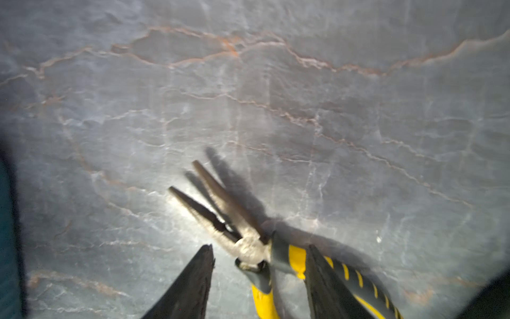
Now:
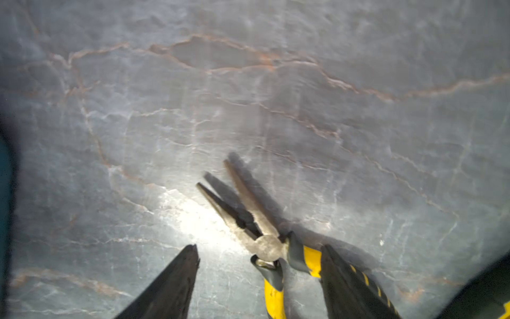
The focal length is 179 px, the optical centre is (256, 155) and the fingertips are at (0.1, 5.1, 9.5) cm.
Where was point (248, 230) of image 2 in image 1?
[227, 233]
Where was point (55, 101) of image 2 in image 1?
[35, 113]
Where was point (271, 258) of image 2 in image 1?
[254, 261]
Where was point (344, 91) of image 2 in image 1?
[319, 70]
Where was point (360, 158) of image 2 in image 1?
[345, 146]
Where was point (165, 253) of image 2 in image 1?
[154, 255]
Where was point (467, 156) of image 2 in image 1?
[478, 134]
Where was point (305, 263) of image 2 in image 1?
[290, 264]
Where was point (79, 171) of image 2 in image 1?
[66, 179]
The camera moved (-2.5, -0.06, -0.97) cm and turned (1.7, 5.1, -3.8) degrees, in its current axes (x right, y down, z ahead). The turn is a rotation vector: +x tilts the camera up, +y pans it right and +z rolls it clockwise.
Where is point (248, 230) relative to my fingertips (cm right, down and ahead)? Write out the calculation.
In image 1: (227, 233)
Lens distortion: small
With the camera's turn undone = (227, 233) rotated by (-1.7, -5.1, 3.8) degrees = (204, 238)
Disparity in x = 204 - 248 = -44 px
Pixels from centre = 204 - 256 = -52 px
Depth = (focal length * move right - pixels from centre * move ahead) / disparity = (179 * (-2.5) - (-52) * (-0.97)) / (-44) = (-447.5 - 50.44) / (-44) = -497.94 / (-44) = 11.3 cm
Right of the camera ≈ -0.5 cm
Down from the camera ≈ 4.4 cm
Offset = (right, down, depth) - fingertips = (-0.5, 4.4, 11.3) - (0.1, 5.1, 9.5) = (-0.6, -0.7, 1.8) cm
Between the fingers? no
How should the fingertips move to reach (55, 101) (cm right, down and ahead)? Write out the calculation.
In image 1: (35, 113)
Lens distortion: small
With the camera's turn undone = (35, 113) rotated by (-1.7, -5.1, 3.8) degrees = (-4, 97)
Disparity in x = -4 - 55 = -59 px
Pixels from centre = -4 - 256 = -260 px
Depth = (focal length * move right - pixels from centre * move ahead) / disparity = (179 * (-2.5) - (-260) * (-0.97)) / (-59) = (-447.5 - 252.2) / (-59) = -699.7 / (-59) = 11.9 cm
Right of the camera ≈ -13.5 cm
Down from the camera ≈ -3.3 cm
Offset = (right, down, depth) - fingertips = (-13.5, -3.3, 11.9) - (0.1, 5.1, 9.5) = (-13.6, -8.4, 2.4) cm
Between the fingers? no
